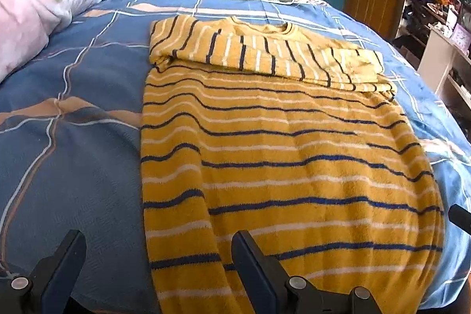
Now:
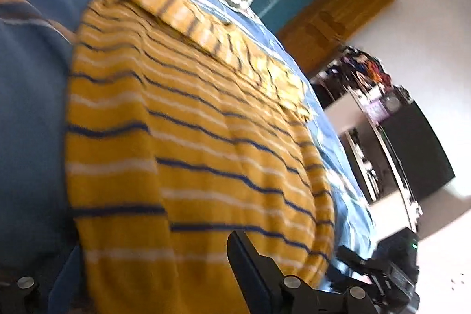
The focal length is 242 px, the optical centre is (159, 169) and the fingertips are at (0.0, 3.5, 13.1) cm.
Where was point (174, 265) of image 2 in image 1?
[230, 298]
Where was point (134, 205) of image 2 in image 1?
[193, 256]
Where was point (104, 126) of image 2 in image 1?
[168, 196]
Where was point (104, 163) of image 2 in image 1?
[170, 227]
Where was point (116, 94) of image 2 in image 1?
[173, 168]
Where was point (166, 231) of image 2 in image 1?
[221, 273]
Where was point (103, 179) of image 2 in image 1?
[171, 238]
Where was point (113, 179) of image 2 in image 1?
[178, 238]
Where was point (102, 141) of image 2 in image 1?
[168, 209]
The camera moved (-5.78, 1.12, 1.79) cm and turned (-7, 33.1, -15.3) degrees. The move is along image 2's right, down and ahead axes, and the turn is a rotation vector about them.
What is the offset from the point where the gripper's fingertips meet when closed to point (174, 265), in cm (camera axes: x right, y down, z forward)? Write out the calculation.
Match in image 1: (230, 298)
Lens distortion: large, but it has little effect on this depth
Without the rotation = (230, 298) rotated by (7, -33.1, 15.3) degrees = (55, 261)
Disparity in x = 55 - 174 = -119 px
Pixels from centre = 55 - 159 = -104 px
Depth = (focal length * move right - pixels from centre * move ahead) / disparity = (242 * (-5.78) - (-104) * 1.79) / (-119) = (-1398.76 - (-186.16)) / (-119) = -1212.6 / (-119) = 10.2 cm
Right of the camera ≈ 0.7 cm
Down from the camera ≈ 4.3 cm
From the fingertips = (right, down, depth) - fingertips = (0.7, 4.3, 10.2) - (0.0, 3.5, 13.1) = (0.7, 0.8, -2.9) cm
Is that point where the fingertips would close? maybe
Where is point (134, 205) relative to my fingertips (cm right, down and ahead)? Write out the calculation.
Match in image 1: (193, 256)
Lens distortion: small
Without the rotation = (193, 256) rotated by (7, -33.1, 15.3) degrees = (25, 218)
Disparity in x = 25 - 134 = -109 px
Pixels from centre = 25 - 159 = -134 px
Depth = (focal length * move right - pixels from centre * move ahead) / disparity = (242 * (-5.78) - (-134) * 1.79) / (-109) = (-1398.76 - (-239.86)) / (-109) = -1158.9 / (-109) = 10.6 cm
Right of the camera = (x - centre x) * depth / focal length = (134 - 159) * 10.6 / 242 = -1.1 cm
Down from the camera = (y - centre y) * depth / focal length = (205 - 169) * 10.6 / 242 = 1.6 cm
From the fingertips = (right, down, depth) - fingertips = (-1.1, 1.6, 10.6) - (0.0, 3.5, 13.1) = (-1.1, -1.9, -2.5) cm
Is that point where the fingertips would close? no
